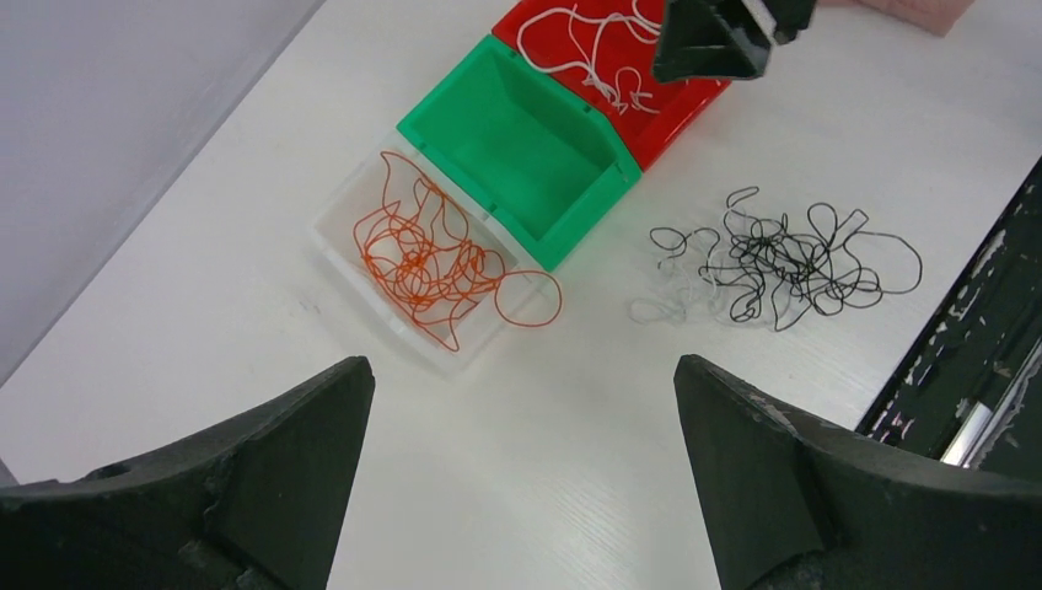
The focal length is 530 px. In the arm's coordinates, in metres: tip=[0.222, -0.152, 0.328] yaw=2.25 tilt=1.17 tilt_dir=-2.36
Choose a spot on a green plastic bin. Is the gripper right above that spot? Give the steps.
Green plastic bin: at (522, 144)
Where the gripper would land: (612, 417)
Offset right in the picture: about -0.073 m
Offset up in the picture: about 0.263 m
Picture right, in the arm's axes = (cos(yaw), sin(yaw)) = (cos(2.25), sin(2.25)) = (-0.628, 0.778)
Picture up, in the arm's axes = (-sin(yaw), cos(yaw)) = (-0.778, -0.628)
Move = offset right * picture right + offset up * picture up = -0.073 * (-0.628, 0.778) + 0.263 * (-0.778, -0.628) = (-0.159, -0.222) m
Goal = tip + move = (0.222, -0.152) + (-0.159, -0.222) = (0.063, -0.374) m
Length of the move = sqrt((-0.159)^2 + (-0.222)^2) = 0.273 m
Lined up (within 0.02 m)? 0.273 >= 0.02, so no
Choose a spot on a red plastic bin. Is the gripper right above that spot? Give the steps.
Red plastic bin: at (649, 129)
Where the gripper would land: (612, 417)
Offset right in the picture: about 0.047 m
Offset up in the picture: about 0.235 m
Picture right, in the arm's axes = (cos(yaw), sin(yaw)) = (cos(2.25), sin(2.25)) = (-0.628, 0.778)
Picture up, in the arm's axes = (-sin(yaw), cos(yaw)) = (-0.778, -0.628)
Move = offset right * picture right + offset up * picture up = 0.047 * (-0.628, 0.778) + 0.235 * (-0.778, -0.628) = (-0.212, -0.111) m
Goal = tip + move = (0.222, -0.152) + (-0.212, -0.111) = (0.010, -0.263) m
Length of the move = sqrt((-0.212)^2 + (-0.111)^2) = 0.239 m
Lined up (within 0.02 m)? 0.239 >= 0.02, so no
